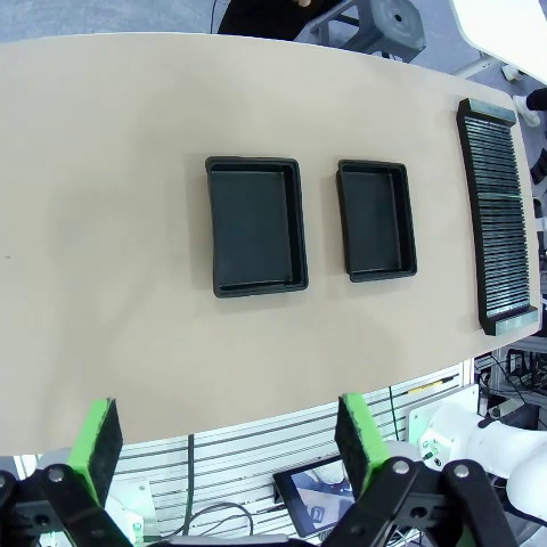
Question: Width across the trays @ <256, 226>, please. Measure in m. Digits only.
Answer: 0.132

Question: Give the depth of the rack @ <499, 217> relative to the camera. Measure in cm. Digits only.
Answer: 72.4

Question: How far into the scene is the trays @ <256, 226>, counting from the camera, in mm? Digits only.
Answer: 588

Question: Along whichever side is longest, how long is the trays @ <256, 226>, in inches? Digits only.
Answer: 7.5

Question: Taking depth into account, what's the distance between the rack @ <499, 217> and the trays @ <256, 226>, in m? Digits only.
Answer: 0.546

